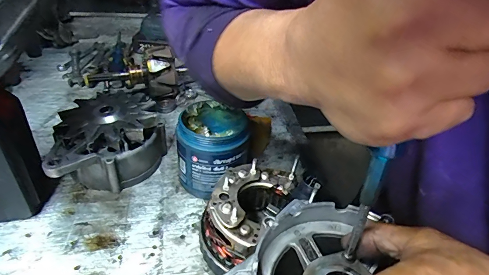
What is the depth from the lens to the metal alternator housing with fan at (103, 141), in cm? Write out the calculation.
Opposite edges: (47, 153), (167, 153)
Physical size across the view ≈ 16.3 cm
Size in the image = 167 - 47 = 120 px
Focal length ≈ 330 px
Depth = focal length * physical size / size in the image = 330 * 16.3 / 120 = 44.8 cm
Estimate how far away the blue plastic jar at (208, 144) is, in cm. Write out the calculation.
Opposite edges: (207, 100), (207, 199)
Physical size across the view ≈ 13.2 cm
Size in the image = 199 - 100 = 99 px
Depth = focal length * physical size / size in the image = 330 * 13.2 / 99 = 44.0 cm
